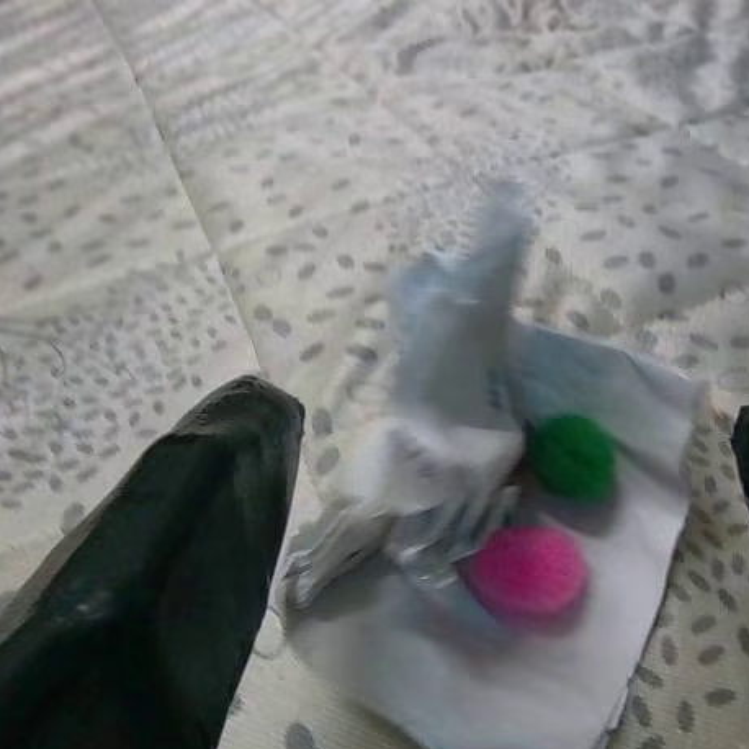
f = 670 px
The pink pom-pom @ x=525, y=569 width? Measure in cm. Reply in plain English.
My estimate is 2.1 centimetres.
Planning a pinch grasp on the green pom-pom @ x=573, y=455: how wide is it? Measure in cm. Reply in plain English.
It measures about 1.9 centimetres.
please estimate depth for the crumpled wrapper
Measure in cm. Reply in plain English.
12.6 centimetres.
